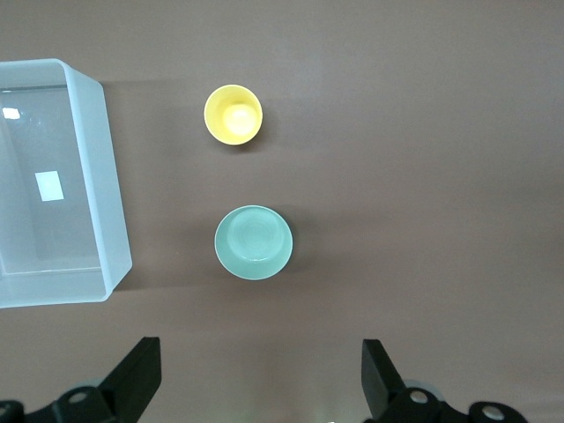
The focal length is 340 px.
For the bowl at (254,242) to line up with the gripper, a person would need to move it in this view to the right.
Direction to move the gripper sideways, away from the cup at (233,115): right.
Looking at the image, the bowl at (254,242) is positioned relative to the cup at (233,115) in this vertical direction: down.
